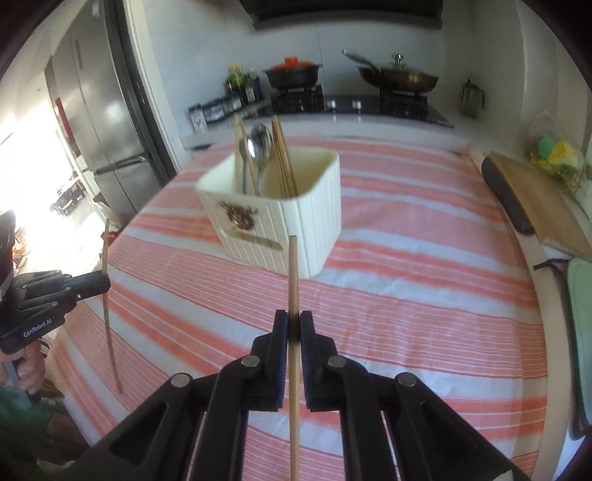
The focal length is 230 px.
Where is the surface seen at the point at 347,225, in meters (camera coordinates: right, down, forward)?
(0.088, -0.047, 0.347)

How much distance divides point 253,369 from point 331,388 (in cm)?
2.8

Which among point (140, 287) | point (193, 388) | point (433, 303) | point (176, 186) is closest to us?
point (193, 388)

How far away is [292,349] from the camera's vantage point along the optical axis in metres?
0.116

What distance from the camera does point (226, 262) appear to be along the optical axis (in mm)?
336

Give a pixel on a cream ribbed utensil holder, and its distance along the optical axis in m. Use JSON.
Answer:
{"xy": [281, 218], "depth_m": 0.222}

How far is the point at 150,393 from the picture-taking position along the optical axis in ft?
0.682

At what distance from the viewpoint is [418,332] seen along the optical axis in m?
0.219

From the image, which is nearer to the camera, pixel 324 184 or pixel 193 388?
pixel 193 388

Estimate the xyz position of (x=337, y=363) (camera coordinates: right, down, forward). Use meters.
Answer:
(0.016, 0.039, 0.075)

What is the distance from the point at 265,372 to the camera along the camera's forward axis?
0.240 ft

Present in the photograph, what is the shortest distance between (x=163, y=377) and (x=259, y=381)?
9.48 inches

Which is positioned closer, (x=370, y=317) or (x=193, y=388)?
(x=193, y=388)

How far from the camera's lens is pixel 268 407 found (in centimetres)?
6.3

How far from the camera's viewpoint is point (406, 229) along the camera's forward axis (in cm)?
32.0

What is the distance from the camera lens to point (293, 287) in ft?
0.430

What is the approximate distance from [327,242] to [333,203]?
0.052 m

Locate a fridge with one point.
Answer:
[100, 111]

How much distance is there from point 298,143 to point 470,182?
480 mm
